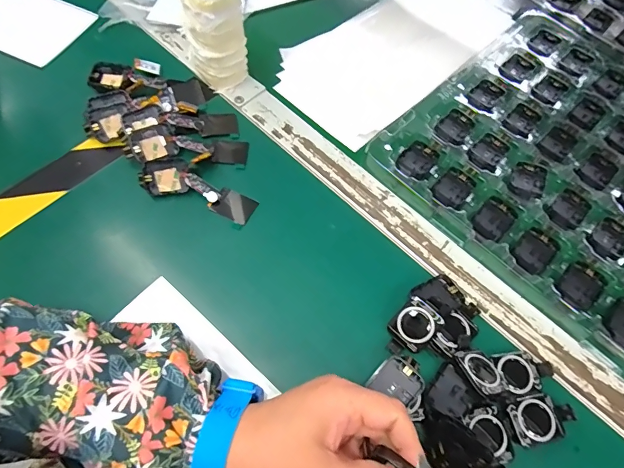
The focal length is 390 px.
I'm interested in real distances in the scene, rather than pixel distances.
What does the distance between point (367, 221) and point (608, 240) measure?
0.751 ft

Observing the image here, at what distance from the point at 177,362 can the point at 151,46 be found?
0.39 meters

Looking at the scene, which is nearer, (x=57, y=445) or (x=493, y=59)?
(x=57, y=445)

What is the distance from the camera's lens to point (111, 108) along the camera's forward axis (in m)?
0.38

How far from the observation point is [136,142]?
1.212ft

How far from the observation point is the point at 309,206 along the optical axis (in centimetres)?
36.8

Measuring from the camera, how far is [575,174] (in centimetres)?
40.4

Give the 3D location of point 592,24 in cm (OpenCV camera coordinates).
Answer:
(35.9, -26.9, 50.2)

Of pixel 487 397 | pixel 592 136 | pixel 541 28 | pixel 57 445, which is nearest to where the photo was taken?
pixel 57 445

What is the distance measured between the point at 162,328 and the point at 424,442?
212 mm

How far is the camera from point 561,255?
0.36m

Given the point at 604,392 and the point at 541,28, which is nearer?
the point at 604,392

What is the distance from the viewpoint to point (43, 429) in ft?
0.73

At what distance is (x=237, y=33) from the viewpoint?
1.236 feet

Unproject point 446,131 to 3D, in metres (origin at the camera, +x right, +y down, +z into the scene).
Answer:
(0.142, -0.108, 0.412)

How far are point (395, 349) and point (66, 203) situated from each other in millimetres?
320

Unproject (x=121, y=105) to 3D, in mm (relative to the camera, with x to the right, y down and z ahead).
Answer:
(-186, -126, 382)

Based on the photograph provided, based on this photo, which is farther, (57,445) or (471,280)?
(471,280)

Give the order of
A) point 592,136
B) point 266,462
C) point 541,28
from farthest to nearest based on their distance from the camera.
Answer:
point 541,28
point 592,136
point 266,462

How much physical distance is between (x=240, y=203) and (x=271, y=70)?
180 millimetres

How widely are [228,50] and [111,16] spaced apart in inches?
7.03

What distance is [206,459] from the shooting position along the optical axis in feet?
0.72

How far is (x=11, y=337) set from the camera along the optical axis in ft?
0.76
